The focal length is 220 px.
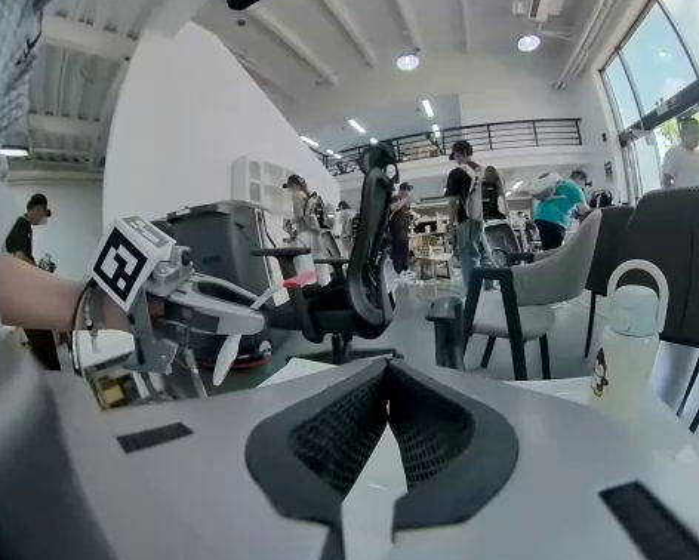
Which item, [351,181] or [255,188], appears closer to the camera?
[255,188]

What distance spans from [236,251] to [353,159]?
5.270 metres

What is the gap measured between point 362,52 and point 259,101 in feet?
10.803

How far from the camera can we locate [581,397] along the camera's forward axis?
0.704ft

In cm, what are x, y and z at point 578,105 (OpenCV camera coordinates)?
(492.2, -380.2, 243.6)

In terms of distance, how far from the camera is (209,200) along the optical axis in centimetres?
230.9

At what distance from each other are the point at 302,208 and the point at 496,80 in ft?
17.417

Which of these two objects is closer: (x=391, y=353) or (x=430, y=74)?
(x=391, y=353)

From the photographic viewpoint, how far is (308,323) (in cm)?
88.3

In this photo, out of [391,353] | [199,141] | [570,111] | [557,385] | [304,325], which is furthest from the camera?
[570,111]

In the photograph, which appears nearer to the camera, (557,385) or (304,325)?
(557,385)

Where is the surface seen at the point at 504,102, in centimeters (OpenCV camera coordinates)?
(336.4, -399.1, 334.7)

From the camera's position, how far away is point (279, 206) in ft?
9.949

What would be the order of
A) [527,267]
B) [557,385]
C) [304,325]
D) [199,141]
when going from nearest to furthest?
[557,385]
[527,267]
[304,325]
[199,141]

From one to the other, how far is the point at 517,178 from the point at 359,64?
4871 mm

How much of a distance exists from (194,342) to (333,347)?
38.72 inches

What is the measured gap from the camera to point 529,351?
41.37 inches

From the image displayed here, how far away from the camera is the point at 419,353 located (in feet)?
4.638

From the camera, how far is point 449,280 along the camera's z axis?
2.990m

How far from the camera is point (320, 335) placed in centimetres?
90.8

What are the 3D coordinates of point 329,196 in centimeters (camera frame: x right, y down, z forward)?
(-45.5, -174.2, 453.9)

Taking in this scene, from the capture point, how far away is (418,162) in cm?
484.0

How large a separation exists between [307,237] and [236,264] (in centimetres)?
122.8
